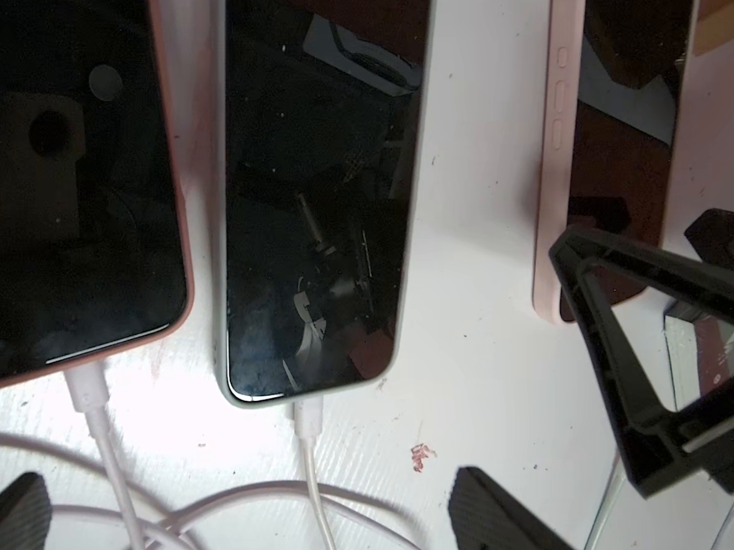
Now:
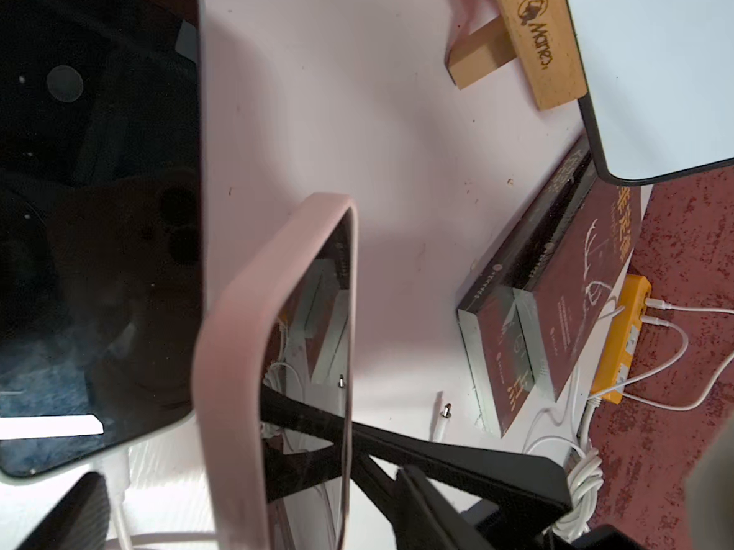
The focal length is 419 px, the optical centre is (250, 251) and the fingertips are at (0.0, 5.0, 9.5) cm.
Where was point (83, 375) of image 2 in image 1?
[298, 321]
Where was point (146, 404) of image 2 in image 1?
[344, 358]
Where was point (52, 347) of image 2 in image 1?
[278, 290]
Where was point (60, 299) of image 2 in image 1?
[288, 247]
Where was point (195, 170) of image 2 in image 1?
[413, 136]
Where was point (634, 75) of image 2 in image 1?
out of view
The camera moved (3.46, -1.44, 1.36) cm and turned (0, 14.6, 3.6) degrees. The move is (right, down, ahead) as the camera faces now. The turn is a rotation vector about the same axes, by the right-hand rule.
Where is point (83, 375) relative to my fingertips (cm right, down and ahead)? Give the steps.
In image 1: (298, 321)
Lens distortion: small
Corrected for the turn = (298, 321) rotated by (0, -14.6, -3.6) degrees = (195, 321)
Parallax in x = 195 − 83 = 112 px
Pixels from centre = 195 − 250 = -55 px
Depth = (focal length × move right − pixels from centre × move ahead) ÷ parallax = (419 × 3.46 − (-55) × 1.36) ÷ 112 = (1449.74 − (-74.8)) ÷ 112 = 1524.54 ÷ 112 = 13.6 cm
Right of the camera ≈ -5.4 cm
Down from the camera ≈ 3.8 cm
Offset = (right, down, depth) − fingertips = (-5.4, 3.8, 13.6) − (0.0, 5.0, 9.5) = (-5.4, -1.2, 4.1) cm
Between the fingers? no
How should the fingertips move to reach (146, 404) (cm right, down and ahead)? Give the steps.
In image 1: (344, 358)
Lens distortion: small
Corrected for the turn = (344, 358) rotated by (0, -14.6, -3.6) degrees = (242, 353)
Parallax in x = 242 − 146 = 96 px
Pixels from centre = 242 − 250 = -8 px
Depth = (focal length × move right − pixels from centre × move ahead) ÷ parallax = (419 × 3.46 − (-8) × 1.36) ÷ 96 = (1449.74 − (-10.88)) ÷ 96 = 1460.62 ÷ 96 = 15.2 cm
Right of the camera ≈ -3.8 cm
Down from the camera ≈ 5.2 cm
Offset = (right, down, depth) − fingertips = (-3.8, 5.2, 15.2) − (0.0, 5.0, 9.5) = (-3.8, 0.2, 5.7) cm
Between the fingers? no
